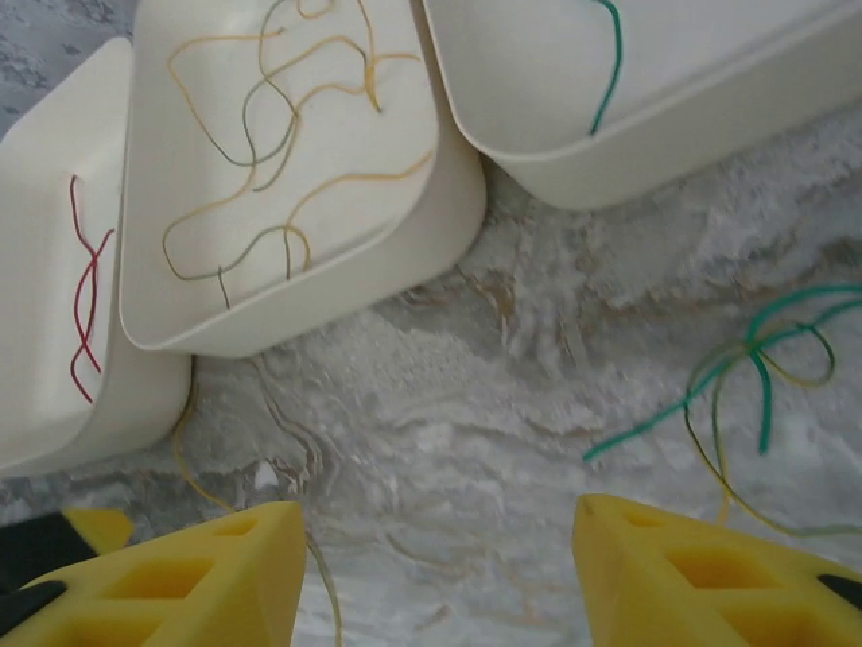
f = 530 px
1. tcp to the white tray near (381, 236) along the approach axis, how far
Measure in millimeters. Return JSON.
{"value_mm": 171}
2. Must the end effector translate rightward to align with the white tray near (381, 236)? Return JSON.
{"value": false}
